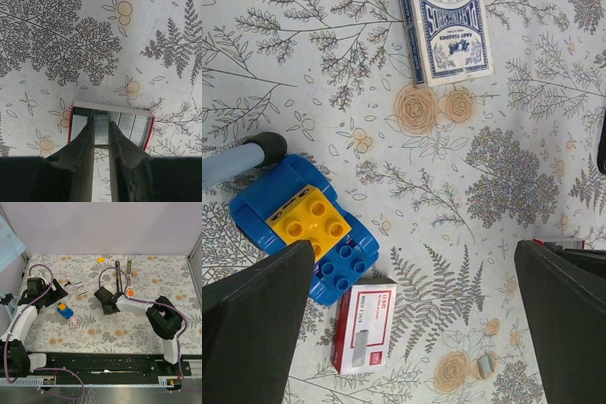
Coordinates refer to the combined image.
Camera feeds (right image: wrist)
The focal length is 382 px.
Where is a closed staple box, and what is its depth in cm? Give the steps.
Pixel: (363, 324)
Edges: (337, 322), (390, 329)
Apparent size = √((390 - 337)² + (329 - 322)²) = 53 px
True size ≈ 4.0 cm
Distance = focal length · true size / apparent size = 382 · 4.0 / 53 = 28.8 cm
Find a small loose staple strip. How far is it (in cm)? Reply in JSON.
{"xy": [485, 364], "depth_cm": 37.0}
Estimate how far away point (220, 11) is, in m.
0.218
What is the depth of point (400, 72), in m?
0.283
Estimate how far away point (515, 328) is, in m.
0.387
